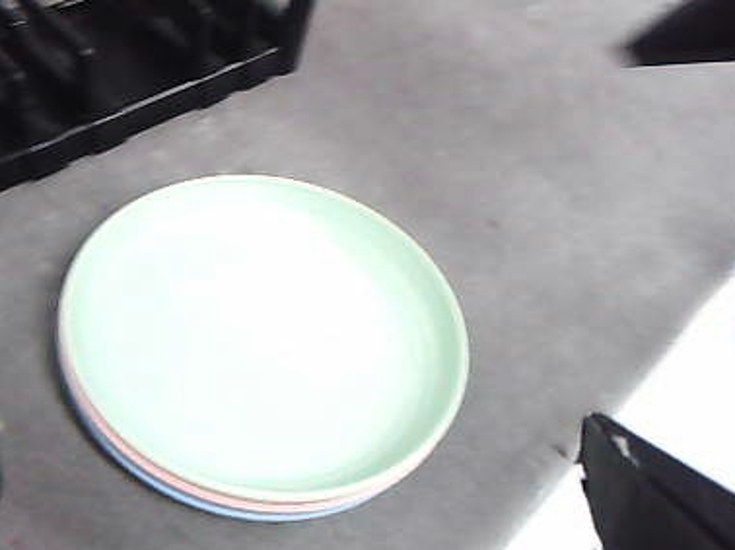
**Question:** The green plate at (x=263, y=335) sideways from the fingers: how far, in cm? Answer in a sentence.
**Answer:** Compared with the fingertips, the green plate at (x=263, y=335) sits off to the side by 1.7cm to the left.

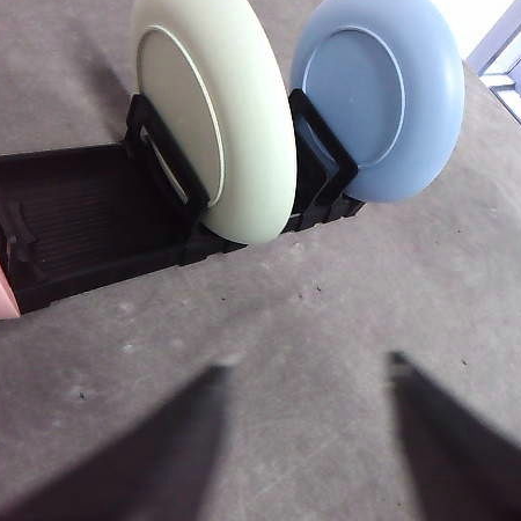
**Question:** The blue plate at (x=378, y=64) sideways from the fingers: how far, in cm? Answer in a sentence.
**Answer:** Compared with the fingertips, the blue plate at (x=378, y=64) sits off to the side by 5.5cm to the right.

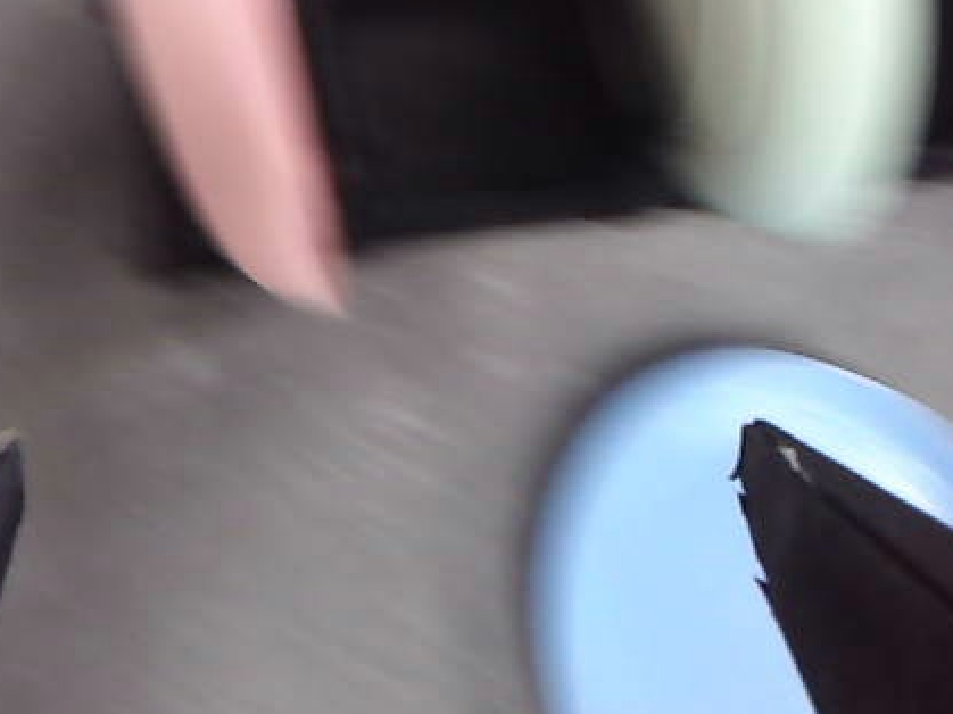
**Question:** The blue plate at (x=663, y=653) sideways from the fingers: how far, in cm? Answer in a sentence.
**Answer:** Compared with the fingertips, the blue plate at (x=663, y=653) sits off to the side by 9.7cm to the right.

